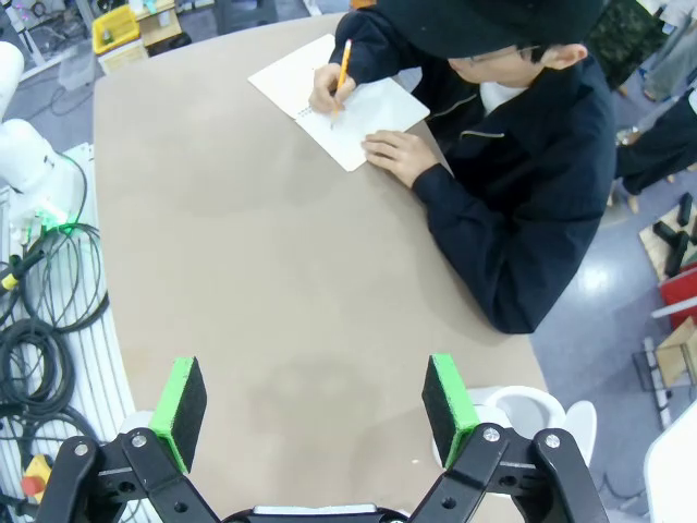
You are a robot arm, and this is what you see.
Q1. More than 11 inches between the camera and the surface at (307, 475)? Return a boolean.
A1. true

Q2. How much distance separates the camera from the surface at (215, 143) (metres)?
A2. around 0.62 metres

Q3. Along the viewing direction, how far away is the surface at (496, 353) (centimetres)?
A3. around 57 centimetres

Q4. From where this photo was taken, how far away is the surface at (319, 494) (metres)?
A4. around 0.49 metres

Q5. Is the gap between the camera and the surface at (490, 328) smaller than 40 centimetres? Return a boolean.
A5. false

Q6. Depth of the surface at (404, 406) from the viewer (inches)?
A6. around 21 inches

